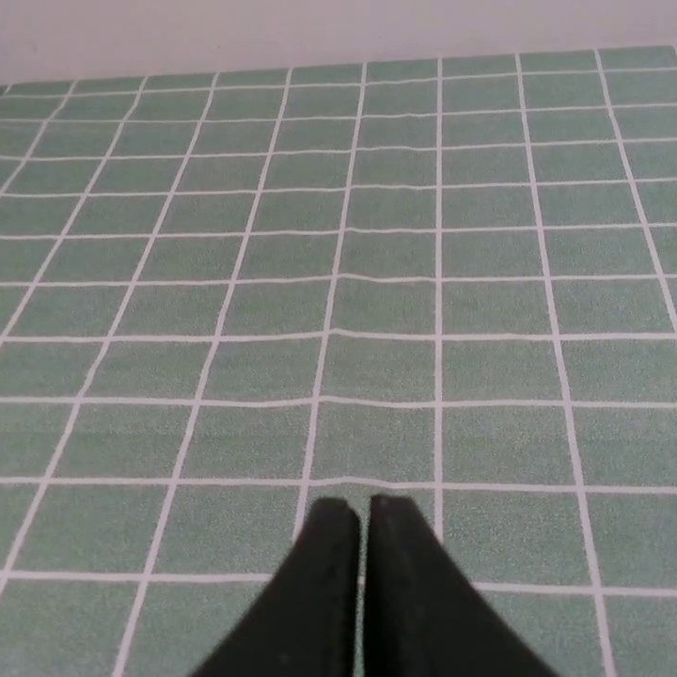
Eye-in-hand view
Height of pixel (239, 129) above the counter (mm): 0
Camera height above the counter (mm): 273
